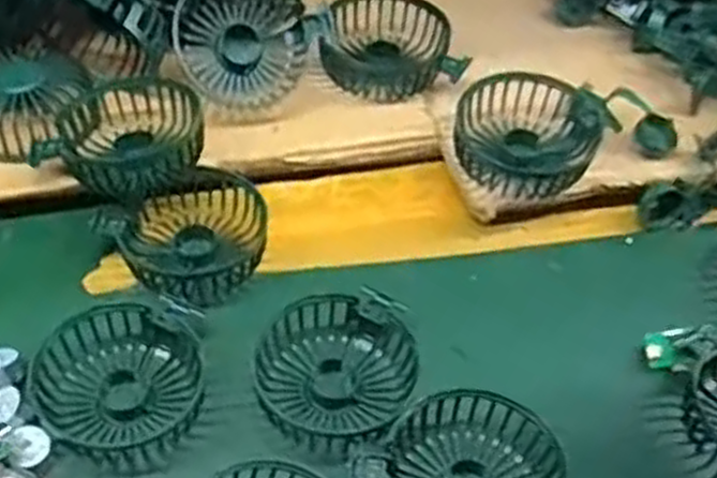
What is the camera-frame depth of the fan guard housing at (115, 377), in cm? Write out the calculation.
Opposite edges: (25, 388), (205, 388)
True size across the view ≈ 9.6 cm
Apparent size = 205 − 25 = 180 px
Focal length ≈ 840 px
Distance = focal length × true size ÷ apparent size = 840 × 9.6 ÷ 180 = 44.8 cm
